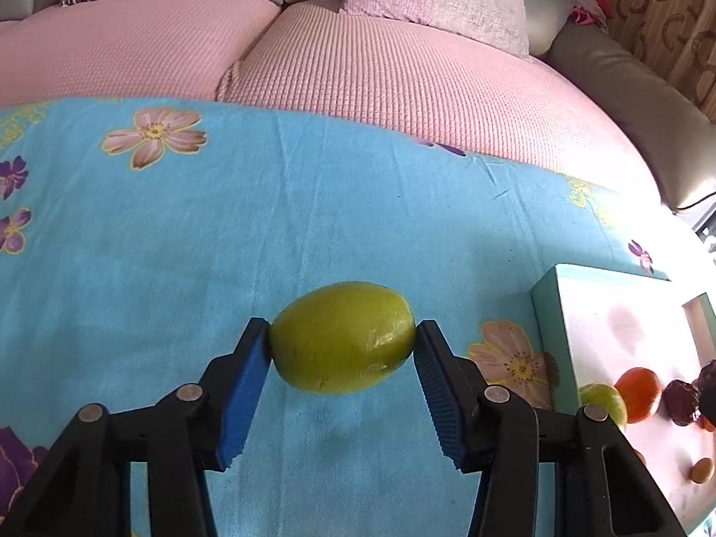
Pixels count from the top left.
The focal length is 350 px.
the green fruit @ (343, 337) breadth: 2 in
